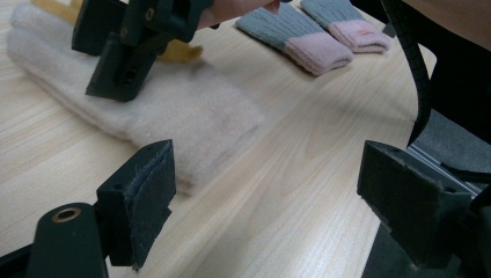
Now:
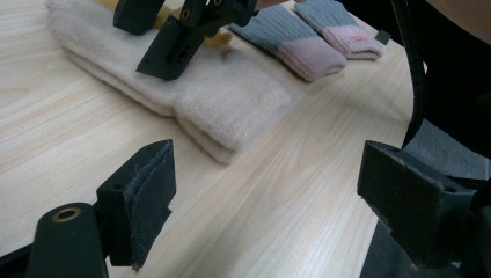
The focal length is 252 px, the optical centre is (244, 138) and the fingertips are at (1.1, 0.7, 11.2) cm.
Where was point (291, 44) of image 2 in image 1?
[297, 40]
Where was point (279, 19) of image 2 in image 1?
[286, 16]
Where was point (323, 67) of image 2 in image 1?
[330, 62]
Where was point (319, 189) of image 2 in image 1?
[327, 177]
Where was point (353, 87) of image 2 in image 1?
[360, 80]
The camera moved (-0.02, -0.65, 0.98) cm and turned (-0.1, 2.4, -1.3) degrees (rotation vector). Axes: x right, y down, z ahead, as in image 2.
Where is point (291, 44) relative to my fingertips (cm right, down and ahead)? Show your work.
In image 1: (297, 40)
Lens distortion: small
Without the rotation = (297, 40) rotated by (0.1, -2.4, 1.3) degrees = (288, 41)
Disparity in x = 288 - 291 = -3 px, too small to triangulate
Depth ≈ 26.4 cm
Right of the camera = (x - centre x) × depth / focal length = (291 - 244) × 26.4 / 252 = 4.9 cm
Down from the camera = (y - centre y) × depth / focal length = (44 - 138) × 26.4 / 252 = -9.8 cm
Offset = (right, down, depth) - fingertips = (4.9, -9.8, 26.4) - (1.1, 0.7, 11.2) = (3.8, -10.5, 15.2) cm
Would closing now pinch that exact spot? no
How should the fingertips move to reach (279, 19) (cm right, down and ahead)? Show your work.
In image 1: (286, 16)
Lens distortion: small
Without the rotation = (286, 16) rotated by (0.1, -2.4, 1.3) degrees = (278, 17)
Disparity in y = 17 - 19 = -2 px, too small to triangulate
Depth ≈ 30.6 cm
Right of the camera ≈ 4.3 cm
Down from the camera ≈ -14.6 cm
Offset = (right, down, depth) - fingertips = (4.3, -14.6, 30.6) - (1.1, 0.7, 11.2) = (3.2, -15.3, 19.4) cm
Would closing now pinch that exact spot? no
